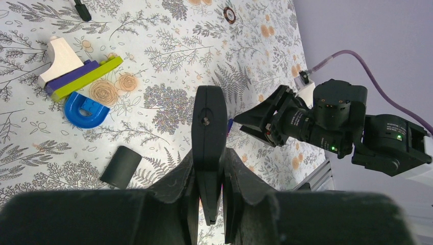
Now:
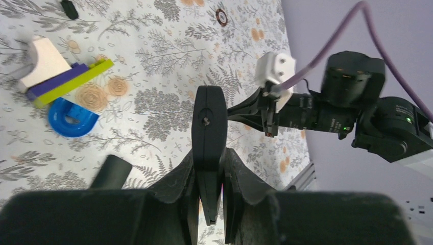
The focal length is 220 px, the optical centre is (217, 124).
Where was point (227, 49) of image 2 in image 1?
[236, 46]
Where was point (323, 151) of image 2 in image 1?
hidden
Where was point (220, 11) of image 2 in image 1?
[228, 9]
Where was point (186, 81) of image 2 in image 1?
[194, 77]
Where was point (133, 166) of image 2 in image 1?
[142, 157]
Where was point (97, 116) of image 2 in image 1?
[108, 109]
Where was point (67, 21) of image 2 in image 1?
[81, 23]
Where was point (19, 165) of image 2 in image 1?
[39, 153]
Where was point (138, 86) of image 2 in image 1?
[147, 81]
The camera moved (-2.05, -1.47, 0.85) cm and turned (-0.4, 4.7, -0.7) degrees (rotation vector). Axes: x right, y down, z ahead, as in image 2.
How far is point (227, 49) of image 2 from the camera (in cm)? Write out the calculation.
Match in image 1: (236, 46)
Lens distortion: small
With the camera's turn undone = (236, 46) rotated by (0.4, -4.7, 0.7) degrees = (219, 45)
Shift in x = 219 - 227 = -8 px, too small to triangulate
Depth by eye ≈ 53.1 cm
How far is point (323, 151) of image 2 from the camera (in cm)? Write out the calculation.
Match in image 1: hidden, so can't triangulate
Depth by eye ≈ 84.5 cm
